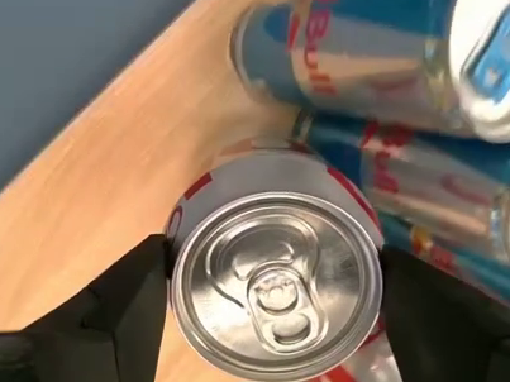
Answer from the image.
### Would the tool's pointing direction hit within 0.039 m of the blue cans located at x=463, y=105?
No

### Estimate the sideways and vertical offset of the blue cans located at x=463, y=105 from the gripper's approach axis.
0.046 m right; 0.041 m up

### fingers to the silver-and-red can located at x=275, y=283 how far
0.008 m

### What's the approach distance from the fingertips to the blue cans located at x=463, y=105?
0.008 m

